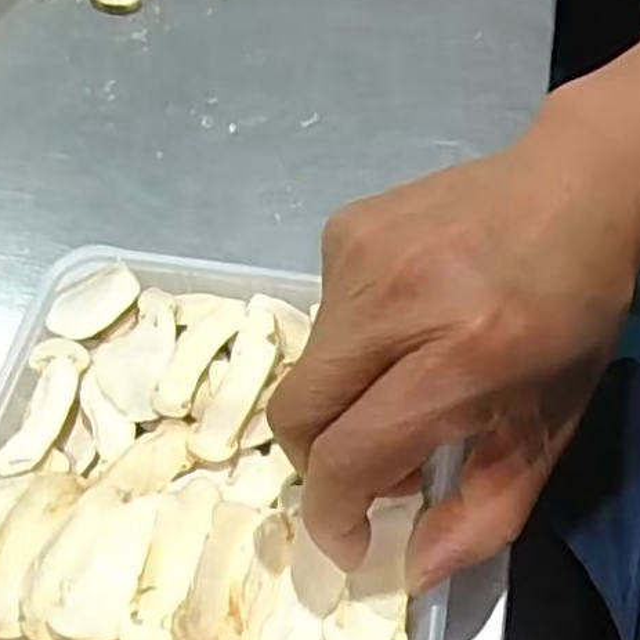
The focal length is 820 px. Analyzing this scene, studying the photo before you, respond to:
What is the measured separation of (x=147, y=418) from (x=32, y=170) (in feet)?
0.514

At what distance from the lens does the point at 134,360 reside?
29.6 cm

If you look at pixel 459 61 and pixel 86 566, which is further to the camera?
pixel 459 61

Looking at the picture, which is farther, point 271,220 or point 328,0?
point 328,0

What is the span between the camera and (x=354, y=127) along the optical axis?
39.2cm

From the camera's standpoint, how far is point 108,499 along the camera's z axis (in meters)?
0.259

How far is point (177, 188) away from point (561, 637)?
28.0cm

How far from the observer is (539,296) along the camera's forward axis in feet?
0.669

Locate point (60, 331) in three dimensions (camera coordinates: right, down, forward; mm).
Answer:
(-94, 5, 302)

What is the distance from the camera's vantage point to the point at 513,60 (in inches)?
16.67

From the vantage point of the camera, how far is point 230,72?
41.7 cm

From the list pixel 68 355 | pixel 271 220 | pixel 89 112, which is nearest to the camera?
pixel 68 355

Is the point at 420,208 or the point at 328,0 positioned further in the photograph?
the point at 328,0

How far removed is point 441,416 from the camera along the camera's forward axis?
196mm

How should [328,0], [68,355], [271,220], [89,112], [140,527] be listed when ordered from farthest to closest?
[328,0], [89,112], [271,220], [68,355], [140,527]

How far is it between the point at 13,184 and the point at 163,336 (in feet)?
0.424

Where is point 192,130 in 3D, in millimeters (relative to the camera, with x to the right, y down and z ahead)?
(-58, -86, 394)

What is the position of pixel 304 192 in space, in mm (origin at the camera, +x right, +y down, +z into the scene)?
(-6, -55, 371)

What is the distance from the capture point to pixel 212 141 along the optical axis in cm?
39.0

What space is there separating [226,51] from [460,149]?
12.9cm

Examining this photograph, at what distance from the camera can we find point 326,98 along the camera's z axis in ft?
1.329

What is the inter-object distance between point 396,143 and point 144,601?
0.239 metres

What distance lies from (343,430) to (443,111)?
0.239 m
